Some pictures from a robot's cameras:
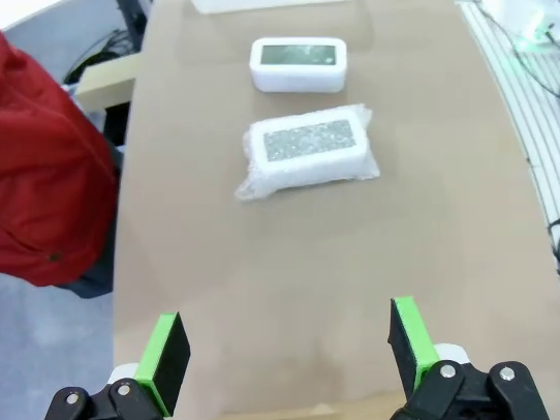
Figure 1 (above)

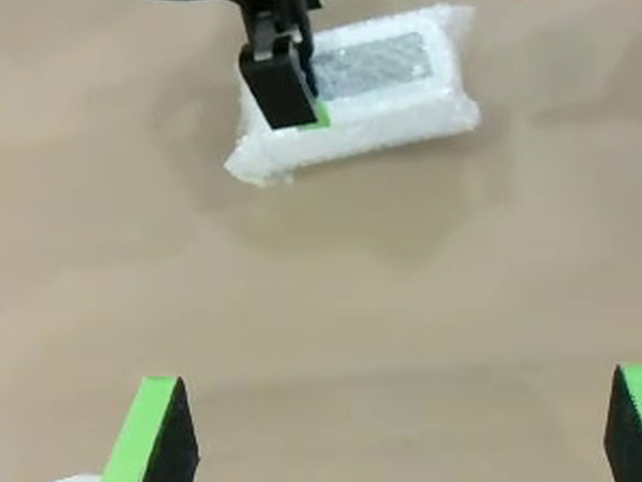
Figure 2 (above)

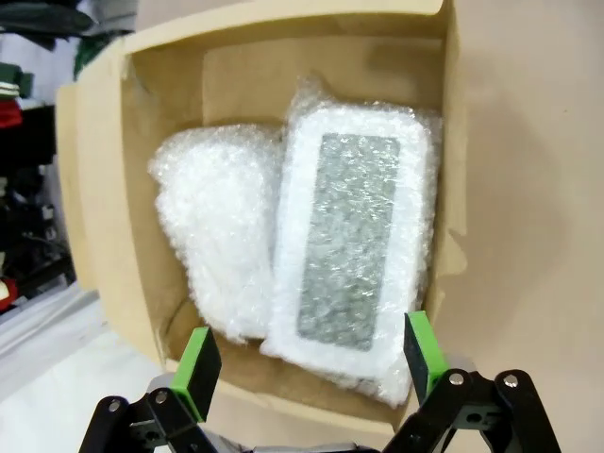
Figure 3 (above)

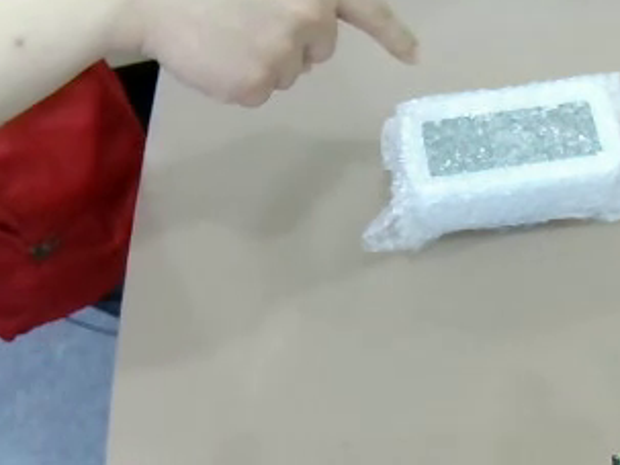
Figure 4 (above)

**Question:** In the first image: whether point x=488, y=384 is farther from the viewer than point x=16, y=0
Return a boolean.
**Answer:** False

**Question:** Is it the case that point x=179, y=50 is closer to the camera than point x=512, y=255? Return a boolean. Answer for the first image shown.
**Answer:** False

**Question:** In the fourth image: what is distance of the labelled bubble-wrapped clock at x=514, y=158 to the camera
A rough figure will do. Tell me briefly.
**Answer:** 17 inches from the camera.

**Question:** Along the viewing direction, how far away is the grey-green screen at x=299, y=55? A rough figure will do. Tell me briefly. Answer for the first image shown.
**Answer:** The camera is 20 inches from the grey-green screen at x=299, y=55.

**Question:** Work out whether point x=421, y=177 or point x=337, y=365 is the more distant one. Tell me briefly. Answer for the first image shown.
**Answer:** Looks like point x=421, y=177.

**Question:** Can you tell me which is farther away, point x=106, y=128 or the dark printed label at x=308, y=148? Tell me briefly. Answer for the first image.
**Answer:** Point x=106, y=128, it's more distant.

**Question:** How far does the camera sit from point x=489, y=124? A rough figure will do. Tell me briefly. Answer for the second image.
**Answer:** I'd estimate 21 inches.

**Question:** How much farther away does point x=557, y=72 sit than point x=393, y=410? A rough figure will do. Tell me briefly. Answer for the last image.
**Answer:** Close to 3 inches.

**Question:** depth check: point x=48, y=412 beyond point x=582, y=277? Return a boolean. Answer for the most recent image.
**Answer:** True

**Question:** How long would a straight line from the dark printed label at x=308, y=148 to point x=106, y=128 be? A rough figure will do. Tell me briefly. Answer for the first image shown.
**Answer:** 56 inches

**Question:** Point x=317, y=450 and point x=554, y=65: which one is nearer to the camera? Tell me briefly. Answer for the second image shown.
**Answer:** Point x=317, y=450 is nearer the lens.

